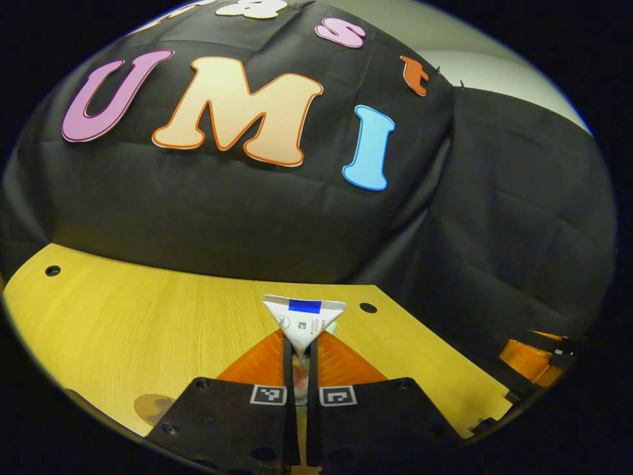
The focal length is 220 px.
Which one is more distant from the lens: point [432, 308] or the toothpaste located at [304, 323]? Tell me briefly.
Probably point [432, 308].
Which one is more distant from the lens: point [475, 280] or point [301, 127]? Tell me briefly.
Probably point [475, 280].
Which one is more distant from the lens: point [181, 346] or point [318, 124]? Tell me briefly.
Probably point [318, 124].
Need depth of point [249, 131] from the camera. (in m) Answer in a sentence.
The camera is 0.436 meters from point [249, 131].
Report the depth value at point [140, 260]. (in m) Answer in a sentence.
Point [140, 260] sits about 0.399 meters away.
